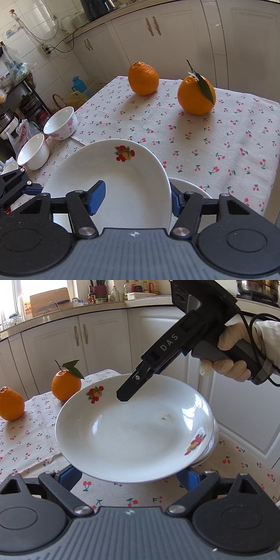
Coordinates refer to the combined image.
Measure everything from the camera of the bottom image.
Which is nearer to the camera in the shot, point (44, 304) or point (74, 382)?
point (74, 382)

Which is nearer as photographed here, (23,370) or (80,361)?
(23,370)

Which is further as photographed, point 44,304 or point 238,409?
point 44,304

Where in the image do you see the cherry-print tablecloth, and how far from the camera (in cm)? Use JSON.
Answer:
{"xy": [13, 443], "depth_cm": 26.5}

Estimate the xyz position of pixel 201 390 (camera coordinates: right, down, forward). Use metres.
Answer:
(0.343, -0.165, 0.842)

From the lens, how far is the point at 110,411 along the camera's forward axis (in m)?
0.213

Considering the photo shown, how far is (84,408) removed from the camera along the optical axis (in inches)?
7.82

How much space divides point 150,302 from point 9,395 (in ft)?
2.805

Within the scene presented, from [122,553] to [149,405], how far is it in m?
0.196

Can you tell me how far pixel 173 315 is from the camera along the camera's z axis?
2.368 ft

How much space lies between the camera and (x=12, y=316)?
2.519 ft

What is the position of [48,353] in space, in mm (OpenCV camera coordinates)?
(-567, -425, 832)

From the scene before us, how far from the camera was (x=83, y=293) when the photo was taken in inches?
42.38

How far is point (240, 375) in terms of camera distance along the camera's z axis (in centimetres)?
17.8

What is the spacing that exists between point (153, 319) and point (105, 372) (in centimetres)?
60.0

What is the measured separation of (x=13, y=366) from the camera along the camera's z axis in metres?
0.714

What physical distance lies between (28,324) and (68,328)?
0.270 m

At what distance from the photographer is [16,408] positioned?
12.47 inches
